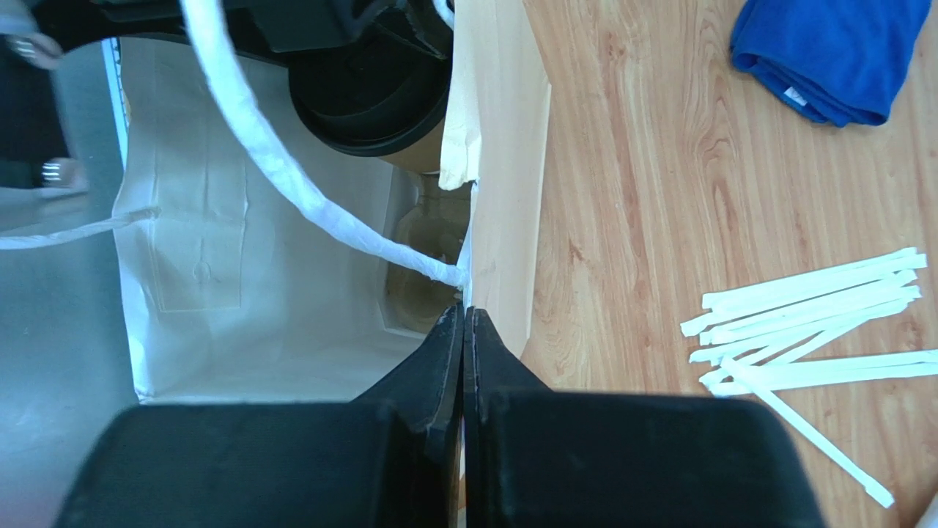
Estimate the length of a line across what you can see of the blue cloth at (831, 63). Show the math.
True size ≈ 17.5 cm
Edges: (733, 63), (909, 63)
Size in pixels = 909 - 733 = 176 px
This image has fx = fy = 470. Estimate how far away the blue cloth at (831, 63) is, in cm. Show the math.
Depth = focal length × true size / size in pixels = 470 × 17.5 / 176 = 46.7 cm
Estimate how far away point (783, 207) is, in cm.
47.0
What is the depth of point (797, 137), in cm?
47.2
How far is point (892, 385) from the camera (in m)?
0.487
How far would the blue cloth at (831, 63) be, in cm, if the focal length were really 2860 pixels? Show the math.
Depth = focal length × true size / size in pixels = 2860 × 17.5 / 176 = 284.4 cm
